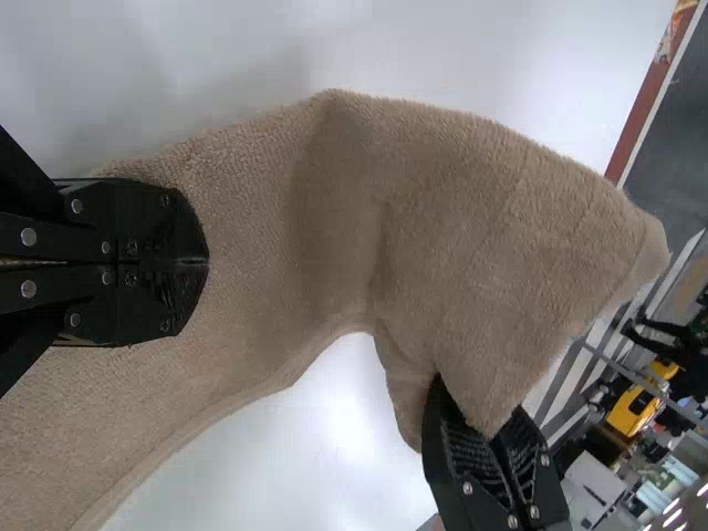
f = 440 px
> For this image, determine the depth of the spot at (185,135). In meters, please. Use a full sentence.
From the lens, the spot at (185,135) is about 0.187 m away.
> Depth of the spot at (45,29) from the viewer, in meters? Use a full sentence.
In camera coordinates, the spot at (45,29) has a depth of 0.141 m.
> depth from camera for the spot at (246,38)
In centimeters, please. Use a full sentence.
The range from the camera to the spot at (246,38) is 18.1 cm.
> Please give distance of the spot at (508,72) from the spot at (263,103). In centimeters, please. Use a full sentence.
The segment joining the spot at (508,72) and the spot at (263,103) has a length of 18.2 cm.
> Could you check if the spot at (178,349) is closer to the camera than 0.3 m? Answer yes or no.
Yes
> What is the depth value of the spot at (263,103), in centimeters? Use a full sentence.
The camera is separated from the spot at (263,103) by 20.1 cm.
